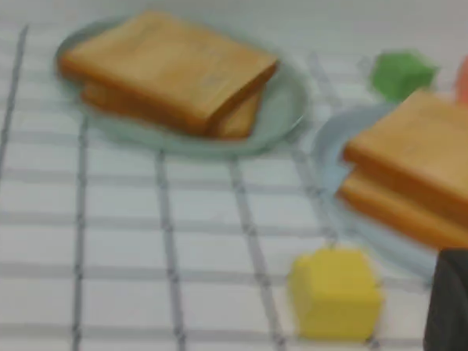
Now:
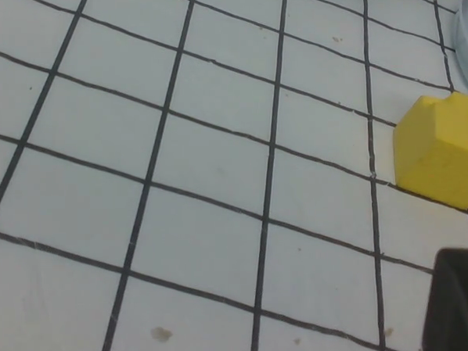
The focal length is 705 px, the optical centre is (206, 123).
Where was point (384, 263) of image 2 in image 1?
out of view
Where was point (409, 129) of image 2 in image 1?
[295, 286]
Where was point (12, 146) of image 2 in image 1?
out of view
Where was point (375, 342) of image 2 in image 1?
out of view
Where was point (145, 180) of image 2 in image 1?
out of view
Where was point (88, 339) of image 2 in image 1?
out of view
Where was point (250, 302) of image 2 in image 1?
out of view
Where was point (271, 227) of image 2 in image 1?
out of view
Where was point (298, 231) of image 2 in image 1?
out of view
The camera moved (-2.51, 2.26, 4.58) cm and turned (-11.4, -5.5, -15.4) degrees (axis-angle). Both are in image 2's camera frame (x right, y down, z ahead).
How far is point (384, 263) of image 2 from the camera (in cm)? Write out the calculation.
Same point in image 1: out of view, so can't triangulate
Depth ≈ 27.4 cm
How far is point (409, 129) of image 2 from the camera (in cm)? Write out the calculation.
Same point in image 1: (295, 286)
Lens distortion: small
With the camera's turn undone = (295, 286) rotated by (11.4, 5.5, 15.4) degrees = (333, 172)
Shift in x = 333 - 409 = -76 px
Pixels from centre = 333 - 206 = 127 px
Depth = (focal length · move right - pixels from centre · move ahead) / shift = (705 · (-2.51) - 127 · 4.58) / (-76) = (-1769.55 - 581.66) / (-76) = -2351.21 / (-76) = 30.9 cm
